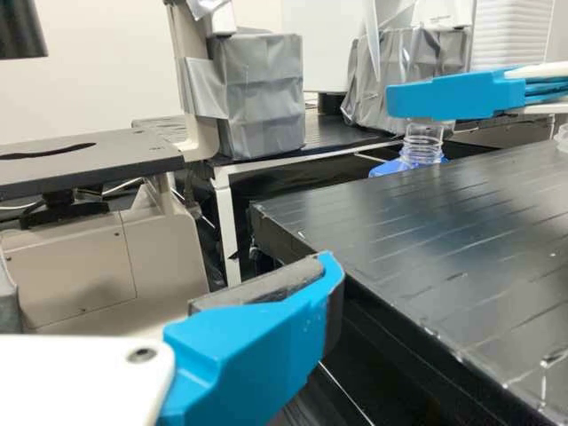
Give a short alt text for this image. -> Blue gripper parts reach around a black tabletop in an indoor robot workspace.
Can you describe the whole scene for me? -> The view looks across an indoor workspace with black-covered tables and a beige machine-like base on the left. Blue and white gripper parts reach in from the lower left and the upper right. Boxy shapes wrapped in grey material stand in the background against a pale wall.
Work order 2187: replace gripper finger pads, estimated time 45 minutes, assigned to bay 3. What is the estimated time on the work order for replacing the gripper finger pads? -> The estimated time is 45 minutes.
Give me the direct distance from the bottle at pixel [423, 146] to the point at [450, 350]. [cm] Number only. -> 26.9
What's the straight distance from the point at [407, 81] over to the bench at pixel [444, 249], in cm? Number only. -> 29.7
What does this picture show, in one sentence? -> It shows a robot workspace with blue-tipped gripper parts beside a black-covered table, and wrapped grey equipment behind.
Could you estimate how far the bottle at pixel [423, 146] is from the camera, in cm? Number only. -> 36.2
